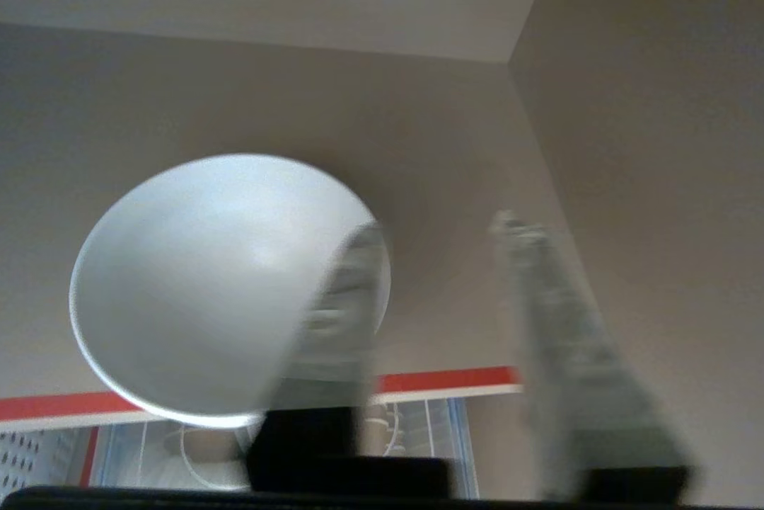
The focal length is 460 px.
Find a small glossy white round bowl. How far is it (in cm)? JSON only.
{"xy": [209, 253], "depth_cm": 21.6}
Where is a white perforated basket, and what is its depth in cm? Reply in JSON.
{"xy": [23, 459], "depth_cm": 42.2}
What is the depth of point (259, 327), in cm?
21.4
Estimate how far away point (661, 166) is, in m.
0.206
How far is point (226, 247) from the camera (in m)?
0.220
